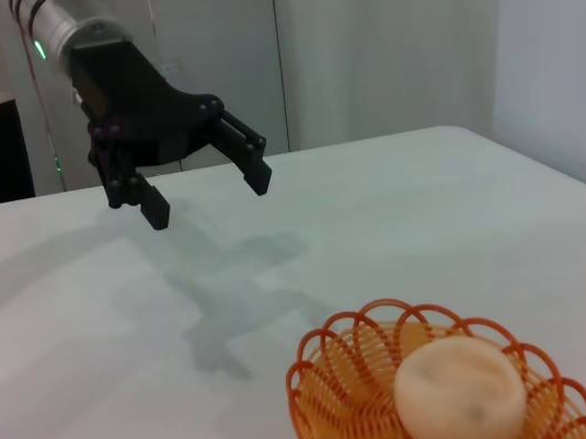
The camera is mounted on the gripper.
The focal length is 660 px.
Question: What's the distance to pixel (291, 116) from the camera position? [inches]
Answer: Approx. 70.3 inches

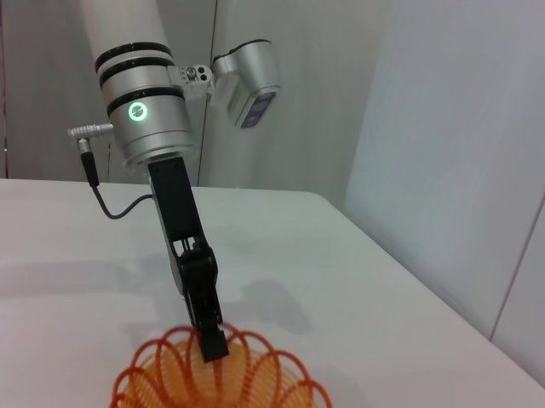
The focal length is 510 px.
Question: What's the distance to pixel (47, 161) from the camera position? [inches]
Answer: Approx. 59.9 inches

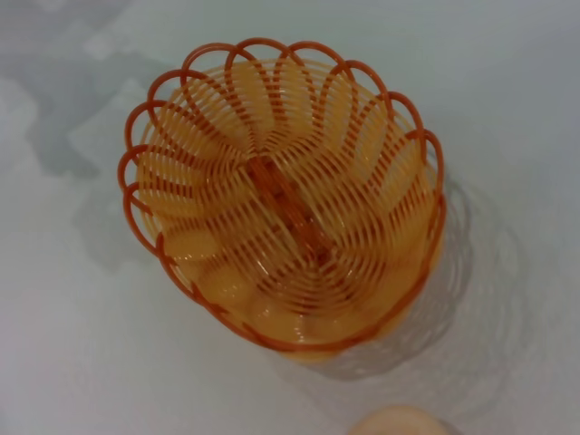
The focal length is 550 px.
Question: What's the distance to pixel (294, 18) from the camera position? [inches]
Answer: Approx. 16.0 inches

